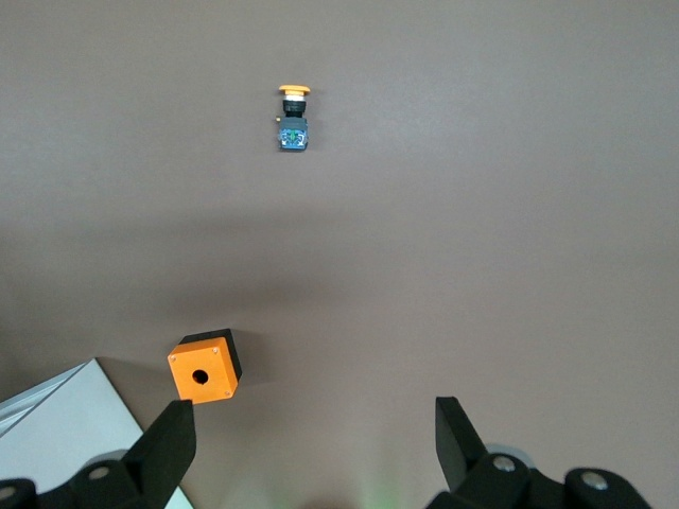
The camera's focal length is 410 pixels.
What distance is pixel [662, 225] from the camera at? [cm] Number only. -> 57.3
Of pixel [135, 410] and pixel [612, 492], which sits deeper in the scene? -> pixel [135, 410]
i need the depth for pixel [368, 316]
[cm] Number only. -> 60.2
